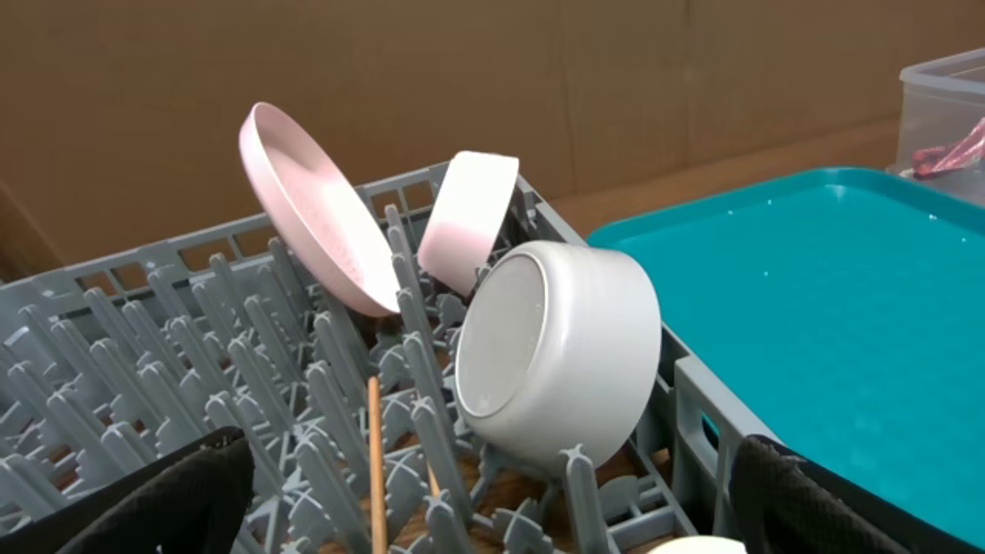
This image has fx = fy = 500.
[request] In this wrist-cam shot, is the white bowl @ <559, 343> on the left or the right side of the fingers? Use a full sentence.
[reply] The side of the gripper that the white bowl @ <559, 343> is on is the right.
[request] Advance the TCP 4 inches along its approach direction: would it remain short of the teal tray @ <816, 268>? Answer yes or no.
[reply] Yes
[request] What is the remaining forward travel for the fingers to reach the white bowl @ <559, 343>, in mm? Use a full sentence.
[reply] The forward distance from the fingertips along the gripper's axis to the white bowl @ <559, 343> is 96 millimeters.
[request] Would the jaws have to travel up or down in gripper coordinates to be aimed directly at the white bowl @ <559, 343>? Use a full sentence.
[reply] For pointing at the white bowl @ <559, 343>, the required vertical shift in the end effector's frame is down.
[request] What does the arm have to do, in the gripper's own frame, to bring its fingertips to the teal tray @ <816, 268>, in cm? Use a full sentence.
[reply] Measured from the fingertips in the tool frame, the teal tray @ <816, 268> lies 25.0 centimeters to the right, 9.0 centimeters down and 28.0 centimeters forward.
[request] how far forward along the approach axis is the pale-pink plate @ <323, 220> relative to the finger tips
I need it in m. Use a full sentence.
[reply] The forward distance from the fingertips along the gripper's axis to the pale-pink plate @ <323, 220> is 0.314 meters.
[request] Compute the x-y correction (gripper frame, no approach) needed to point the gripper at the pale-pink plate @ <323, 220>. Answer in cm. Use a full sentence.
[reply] The in-plane displacement from the gripper axis to the pale-pink plate @ <323, 220> amounts to 13.8 centimeters to the left and 6.4 centimeters down.
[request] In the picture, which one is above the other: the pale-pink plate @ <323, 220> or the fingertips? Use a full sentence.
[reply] The pale-pink plate @ <323, 220> appears above the fingertips in the picture.
